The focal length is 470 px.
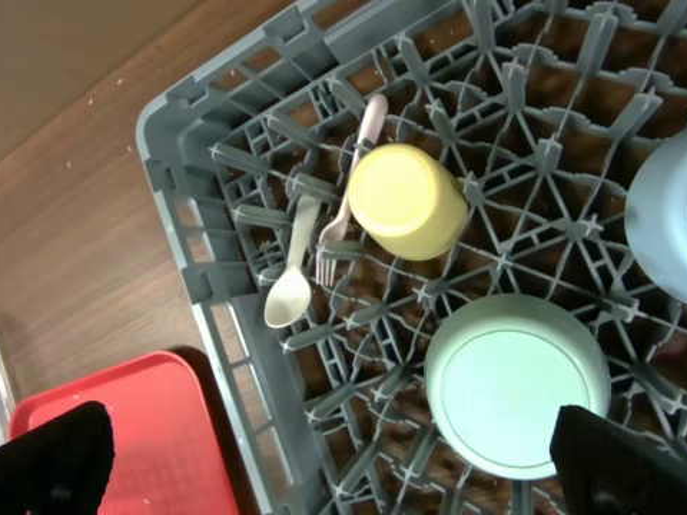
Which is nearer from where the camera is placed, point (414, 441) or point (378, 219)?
point (378, 219)

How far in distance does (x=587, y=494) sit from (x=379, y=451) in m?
0.33

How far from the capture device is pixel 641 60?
32.9 cm

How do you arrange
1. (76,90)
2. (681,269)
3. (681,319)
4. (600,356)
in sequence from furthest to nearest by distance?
(76,90) > (681,319) > (600,356) > (681,269)

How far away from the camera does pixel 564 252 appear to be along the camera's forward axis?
338 mm

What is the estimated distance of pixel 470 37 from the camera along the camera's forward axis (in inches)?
14.23

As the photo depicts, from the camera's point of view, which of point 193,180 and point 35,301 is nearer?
point 193,180

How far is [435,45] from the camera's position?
381 millimetres

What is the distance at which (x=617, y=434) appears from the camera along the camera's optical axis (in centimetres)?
7.8

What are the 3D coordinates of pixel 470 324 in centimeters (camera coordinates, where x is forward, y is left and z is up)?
(28.9, -7.8, -4.1)

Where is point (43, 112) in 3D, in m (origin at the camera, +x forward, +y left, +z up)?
(0.533, 0.353, 0.171)

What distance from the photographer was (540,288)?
346 millimetres

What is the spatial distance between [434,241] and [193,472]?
1.140 ft

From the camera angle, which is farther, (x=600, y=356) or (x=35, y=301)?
(x=35, y=301)

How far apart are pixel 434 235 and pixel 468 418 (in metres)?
0.12

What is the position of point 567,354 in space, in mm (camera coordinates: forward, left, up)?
(267, -128, -55)

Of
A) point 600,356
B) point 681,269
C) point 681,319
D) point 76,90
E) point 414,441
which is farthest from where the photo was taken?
point 76,90

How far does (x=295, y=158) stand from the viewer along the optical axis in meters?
0.42

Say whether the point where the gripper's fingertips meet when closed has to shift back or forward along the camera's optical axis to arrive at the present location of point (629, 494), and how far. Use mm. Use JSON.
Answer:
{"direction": "back", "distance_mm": 22}

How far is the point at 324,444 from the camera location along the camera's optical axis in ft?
1.34

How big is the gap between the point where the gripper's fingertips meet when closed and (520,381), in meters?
0.21

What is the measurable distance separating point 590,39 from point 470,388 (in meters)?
0.25

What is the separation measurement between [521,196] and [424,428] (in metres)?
0.20

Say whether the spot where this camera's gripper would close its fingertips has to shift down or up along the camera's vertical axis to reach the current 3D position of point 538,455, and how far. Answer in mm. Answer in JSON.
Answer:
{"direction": "down", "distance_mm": 79}

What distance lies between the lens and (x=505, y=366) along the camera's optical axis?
276 millimetres

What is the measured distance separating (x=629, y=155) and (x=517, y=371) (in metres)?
0.18

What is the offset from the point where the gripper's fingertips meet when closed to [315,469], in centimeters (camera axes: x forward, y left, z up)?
(29.3, 2.1, -14.4)
